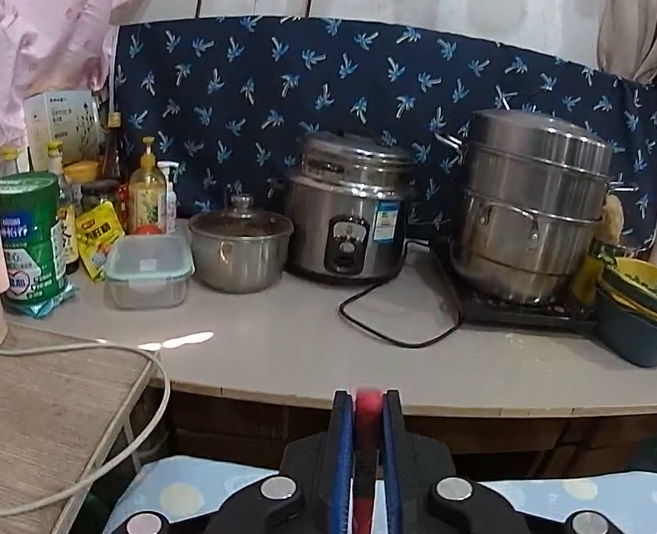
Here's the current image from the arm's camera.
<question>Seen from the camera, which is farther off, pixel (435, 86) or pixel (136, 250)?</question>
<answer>pixel (435, 86)</answer>
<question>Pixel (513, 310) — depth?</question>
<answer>71.2 centimetres</answer>
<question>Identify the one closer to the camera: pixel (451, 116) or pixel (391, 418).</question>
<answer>pixel (391, 418)</answer>
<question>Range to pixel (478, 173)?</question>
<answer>70.4 centimetres</answer>
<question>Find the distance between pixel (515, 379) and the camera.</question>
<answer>58.5 centimetres</answer>
